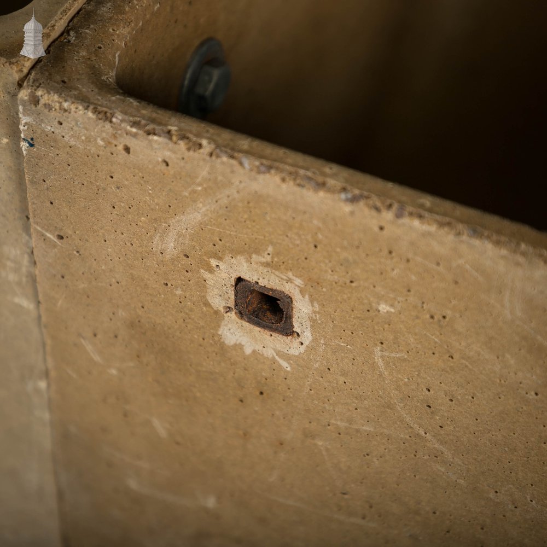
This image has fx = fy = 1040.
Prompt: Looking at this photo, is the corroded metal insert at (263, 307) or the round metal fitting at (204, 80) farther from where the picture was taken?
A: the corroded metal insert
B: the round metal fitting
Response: B

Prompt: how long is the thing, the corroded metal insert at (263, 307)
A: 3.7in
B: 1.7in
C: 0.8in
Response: C

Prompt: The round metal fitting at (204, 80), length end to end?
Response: 1.1in

